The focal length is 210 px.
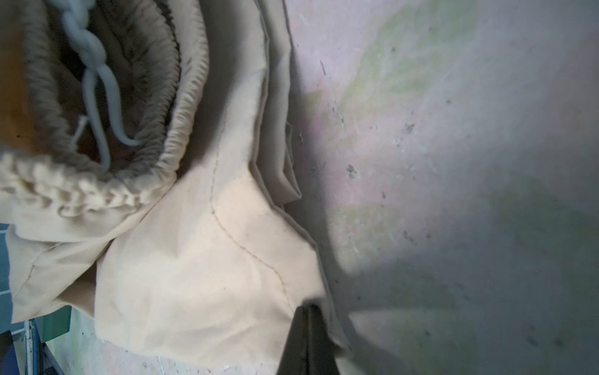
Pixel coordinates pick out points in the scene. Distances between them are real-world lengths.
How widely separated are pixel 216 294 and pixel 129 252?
57mm

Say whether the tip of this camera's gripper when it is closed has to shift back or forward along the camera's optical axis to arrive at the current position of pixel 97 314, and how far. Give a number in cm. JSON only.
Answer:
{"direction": "forward", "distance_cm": 7.1}

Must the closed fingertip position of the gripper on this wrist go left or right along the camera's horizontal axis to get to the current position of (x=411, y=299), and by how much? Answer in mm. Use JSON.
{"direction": "right", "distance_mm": 41}

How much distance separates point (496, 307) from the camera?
0.065m

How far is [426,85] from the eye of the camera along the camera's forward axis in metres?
0.074

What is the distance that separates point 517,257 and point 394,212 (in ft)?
0.118

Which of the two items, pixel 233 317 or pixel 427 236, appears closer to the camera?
pixel 427 236

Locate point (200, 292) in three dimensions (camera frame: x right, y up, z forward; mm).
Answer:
(-52, -46, 106)

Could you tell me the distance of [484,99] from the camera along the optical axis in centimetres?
6.6

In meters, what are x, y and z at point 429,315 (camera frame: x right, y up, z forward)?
(0.045, -0.040, 0.075)

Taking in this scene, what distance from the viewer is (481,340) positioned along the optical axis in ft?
0.221

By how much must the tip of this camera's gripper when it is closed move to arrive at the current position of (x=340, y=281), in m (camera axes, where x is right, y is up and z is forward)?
(0.017, 0.015, -0.003)

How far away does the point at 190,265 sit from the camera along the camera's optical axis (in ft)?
0.332

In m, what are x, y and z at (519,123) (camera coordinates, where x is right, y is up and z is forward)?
(0.063, 0.020, 0.062)

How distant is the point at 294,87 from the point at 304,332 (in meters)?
0.096

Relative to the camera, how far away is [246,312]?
10.3 centimetres

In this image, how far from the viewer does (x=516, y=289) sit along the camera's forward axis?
0.206 feet

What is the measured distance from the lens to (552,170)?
58 millimetres

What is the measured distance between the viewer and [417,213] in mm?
76

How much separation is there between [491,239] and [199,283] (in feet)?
0.395

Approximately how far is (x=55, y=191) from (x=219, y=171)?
0.162 feet

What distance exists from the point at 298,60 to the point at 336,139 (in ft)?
0.132

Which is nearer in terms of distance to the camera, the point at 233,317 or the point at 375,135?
the point at 375,135

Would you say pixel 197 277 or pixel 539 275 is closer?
pixel 539 275

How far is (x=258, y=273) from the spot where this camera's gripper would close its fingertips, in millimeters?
26
